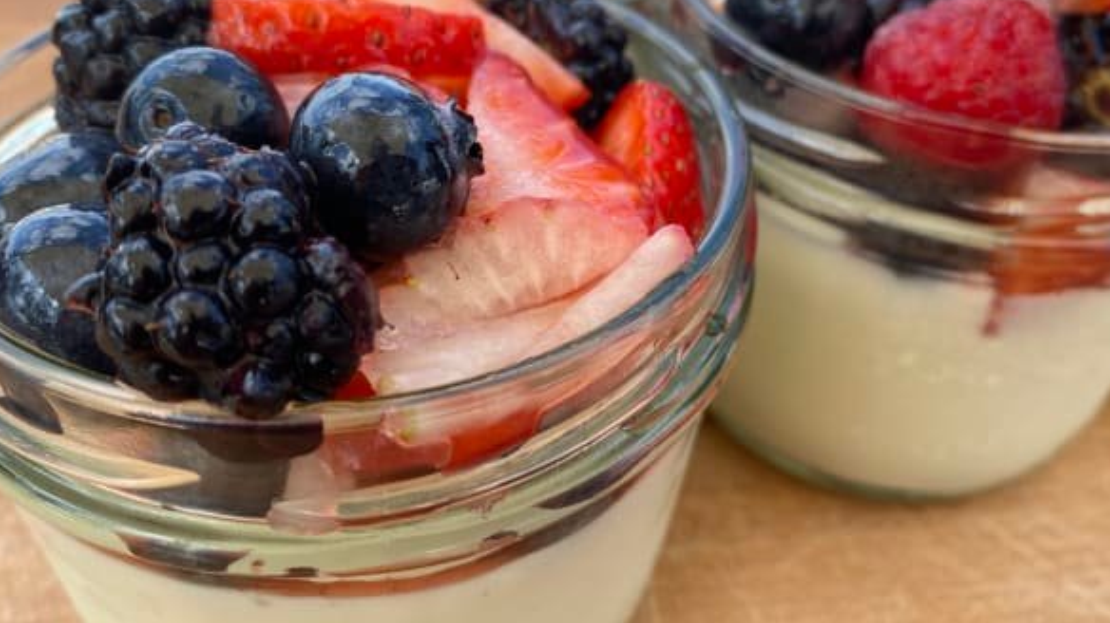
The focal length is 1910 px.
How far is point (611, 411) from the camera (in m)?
0.17
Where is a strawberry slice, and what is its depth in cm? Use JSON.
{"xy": [343, 35], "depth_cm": 19.0}
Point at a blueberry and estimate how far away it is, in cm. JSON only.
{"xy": [384, 162], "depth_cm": 16.6}
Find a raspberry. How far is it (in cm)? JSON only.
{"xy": [968, 75], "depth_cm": 20.4}
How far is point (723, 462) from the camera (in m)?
0.24
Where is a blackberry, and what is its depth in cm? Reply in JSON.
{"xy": [227, 278], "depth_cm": 15.4}
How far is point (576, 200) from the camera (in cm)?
17.8
